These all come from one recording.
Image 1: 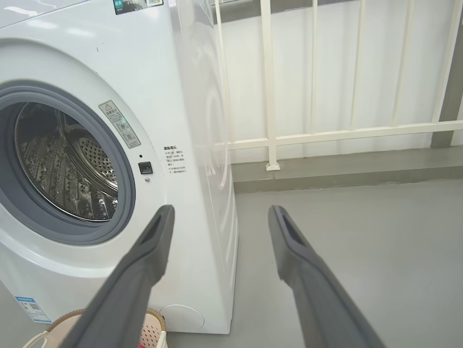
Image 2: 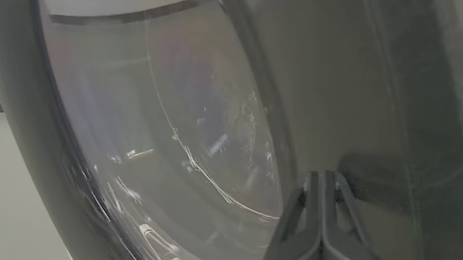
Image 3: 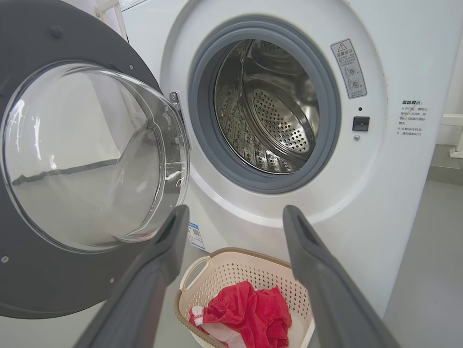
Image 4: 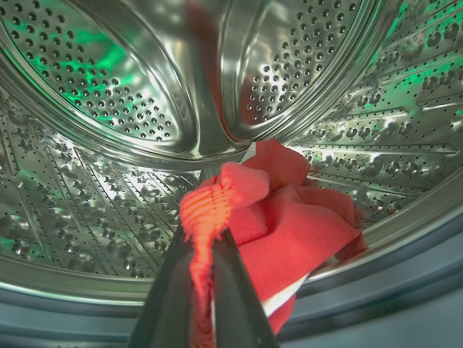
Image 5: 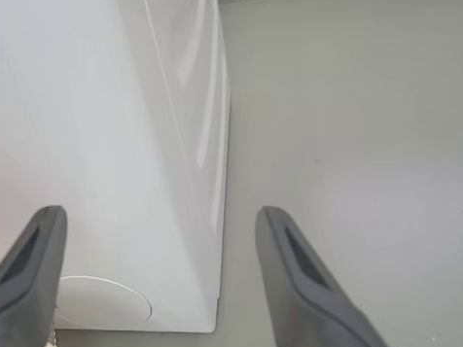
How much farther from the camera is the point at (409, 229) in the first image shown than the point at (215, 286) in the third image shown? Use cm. 24.2
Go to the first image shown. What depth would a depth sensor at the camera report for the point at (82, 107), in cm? 36.4
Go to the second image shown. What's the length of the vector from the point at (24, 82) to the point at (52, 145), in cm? 5.7
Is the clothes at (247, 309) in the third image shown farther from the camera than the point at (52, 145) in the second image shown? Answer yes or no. Yes.
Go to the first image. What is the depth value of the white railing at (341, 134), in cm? 118.0
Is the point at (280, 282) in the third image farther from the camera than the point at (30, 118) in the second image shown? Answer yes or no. Yes.
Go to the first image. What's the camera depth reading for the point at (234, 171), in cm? 127.1
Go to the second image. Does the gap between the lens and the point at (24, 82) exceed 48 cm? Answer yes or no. No.
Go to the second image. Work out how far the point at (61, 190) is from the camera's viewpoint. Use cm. 36.6
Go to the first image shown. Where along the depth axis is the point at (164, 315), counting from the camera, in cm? 53.0
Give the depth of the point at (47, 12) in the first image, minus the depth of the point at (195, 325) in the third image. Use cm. -15.9
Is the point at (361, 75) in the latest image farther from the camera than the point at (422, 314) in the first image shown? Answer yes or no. Yes.
